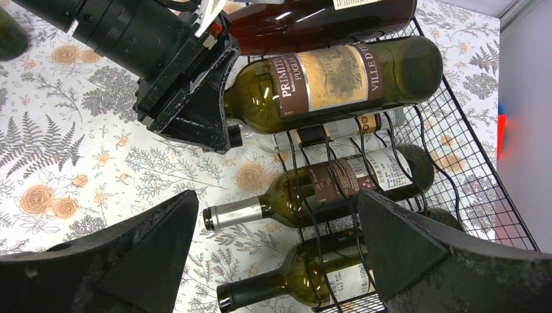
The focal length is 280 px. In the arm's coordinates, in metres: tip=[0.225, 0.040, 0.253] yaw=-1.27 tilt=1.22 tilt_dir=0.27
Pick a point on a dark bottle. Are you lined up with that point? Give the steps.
Dark bottle: at (301, 25)
Spot straight below the gripper: (266, 235)
Gap right in the picture ≈ 0.032 m
Gap up in the picture ≈ 0.210 m
Picture right, in the arm's axes = (cos(yaw), sin(yaw)) = (cos(-1.27), sin(-1.27)) = (0.296, -0.955)
Picture up, in the arm's axes = (-sin(yaw), cos(yaw)) = (0.955, 0.296)
Move = gap right · picture right + gap up · picture up = 0.032 · (0.296, -0.955) + 0.210 · (0.955, 0.296) = (0.210, 0.032) m
Target = tip + move = (0.225, 0.040) + (0.210, 0.032) = (0.435, 0.072) m
Distance to move = √(0.210² + 0.032²) = 0.212 m
Lined up (within 0.02 m)? 0.212 ≥ 0.02, so no
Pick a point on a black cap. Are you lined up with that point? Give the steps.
Black cap: at (236, 137)
Spot straight below the gripper: (266, 235)
Gap right in the picture ≈ -0.041 m
Gap up in the picture ≈ 0.116 m
Picture right, in the arm's axes = (cos(yaw), sin(yaw)) = (cos(-1.27), sin(-1.27)) = (0.296, -0.955)
Picture up, in the arm's axes = (-sin(yaw), cos(yaw)) = (0.955, 0.296)
Move = gap right · picture right + gap up · picture up = -0.041 · (0.296, -0.955) + 0.116 · (0.955, 0.296) = (0.099, 0.073) m
Target = tip + move = (0.225, 0.040) + (0.099, 0.073) = (0.324, 0.113) m
Distance to move = √(0.099² + 0.073²) = 0.123 m
Lined up (within 0.02 m)? 0.123 ≥ 0.02, so no
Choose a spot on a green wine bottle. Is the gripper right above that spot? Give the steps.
Green wine bottle: at (303, 89)
Spot straight below the gripper: (266, 235)
Gap right in the picture ≈ 0.027 m
Gap up in the picture ≈ 0.111 m
Picture right, in the arm's axes = (cos(yaw), sin(yaw)) = (cos(-1.27), sin(-1.27)) = (0.296, -0.955)
Picture up, in the arm's axes = (-sin(yaw), cos(yaw)) = (0.955, 0.296)
Move = gap right · picture right + gap up · picture up = 0.027 · (0.296, -0.955) + 0.111 · (0.955, 0.296) = (0.114, 0.007) m
Target = tip + move = (0.225, 0.040) + (0.114, 0.007) = (0.339, 0.047) m
Distance to move = √(0.114² + 0.007²) = 0.114 m
Lined up (within 0.02 m)? 0.114 ≥ 0.02, so no
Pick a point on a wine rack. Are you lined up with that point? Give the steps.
Wine rack: at (468, 192)
Spot straight below the gripper: (266, 235)
Gap right in the picture ≈ 0.313 m
Gap up in the picture ≈ 0.067 m
Picture right, in the arm's axes = (cos(yaw), sin(yaw)) = (cos(-1.27), sin(-1.27)) = (0.296, -0.955)
Picture up, in the arm's axes = (-sin(yaw), cos(yaw)) = (0.955, 0.296)
Move = gap right · picture right + gap up · picture up = 0.313 · (0.296, -0.955) + 0.067 · (0.955, 0.296) = (0.157, -0.279) m
Target = tip + move = (0.225, 0.040) + (0.157, -0.279) = (0.382, -0.239) m
Distance to move = √(0.157² + (-0.279)²) = 0.320 m
Lined up (within 0.02 m)? 0.320 ≥ 0.02, so no
